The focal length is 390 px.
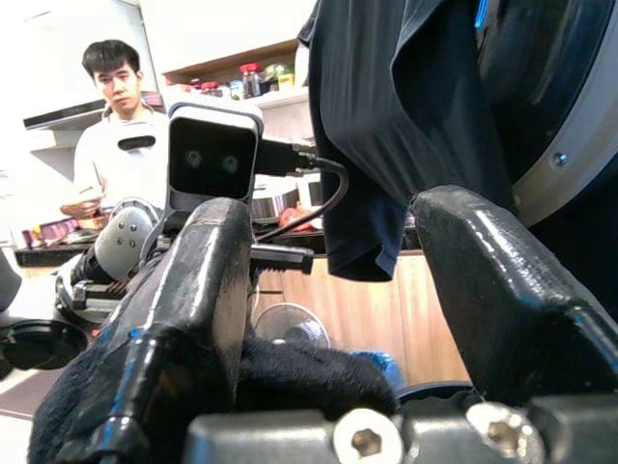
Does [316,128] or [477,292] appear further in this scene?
[316,128]

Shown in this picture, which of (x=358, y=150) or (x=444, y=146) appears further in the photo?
(x=358, y=150)

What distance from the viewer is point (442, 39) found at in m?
0.250

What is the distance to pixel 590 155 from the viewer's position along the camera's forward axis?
23.1cm

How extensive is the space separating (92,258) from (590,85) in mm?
362

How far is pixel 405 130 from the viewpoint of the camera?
1.067 ft

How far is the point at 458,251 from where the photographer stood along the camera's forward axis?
0.245 feet

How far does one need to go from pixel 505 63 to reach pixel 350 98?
0.195 m

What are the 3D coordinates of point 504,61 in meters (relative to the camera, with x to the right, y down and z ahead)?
(0.128, -0.107, 0.253)

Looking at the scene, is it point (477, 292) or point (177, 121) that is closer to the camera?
point (477, 292)

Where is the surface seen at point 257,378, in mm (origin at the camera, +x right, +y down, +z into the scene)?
(-12, 37, 95)

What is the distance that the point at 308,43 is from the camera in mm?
519

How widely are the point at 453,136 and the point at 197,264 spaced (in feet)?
0.768

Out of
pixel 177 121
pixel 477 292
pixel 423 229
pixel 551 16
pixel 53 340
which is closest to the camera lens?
pixel 477 292

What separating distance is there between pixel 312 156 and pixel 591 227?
19.8 cm

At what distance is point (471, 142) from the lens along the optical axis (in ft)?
0.815

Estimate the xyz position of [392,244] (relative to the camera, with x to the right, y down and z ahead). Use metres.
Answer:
(0.119, 0.025, 0.551)

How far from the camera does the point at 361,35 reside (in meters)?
0.393

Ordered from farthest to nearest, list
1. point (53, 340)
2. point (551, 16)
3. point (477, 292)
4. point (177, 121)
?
point (53, 340) > point (551, 16) > point (177, 121) > point (477, 292)

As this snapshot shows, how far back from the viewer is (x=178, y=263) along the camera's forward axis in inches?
2.54

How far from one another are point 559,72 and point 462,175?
3.31 inches

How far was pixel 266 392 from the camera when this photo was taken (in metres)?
0.094

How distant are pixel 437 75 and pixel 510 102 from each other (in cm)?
5.3
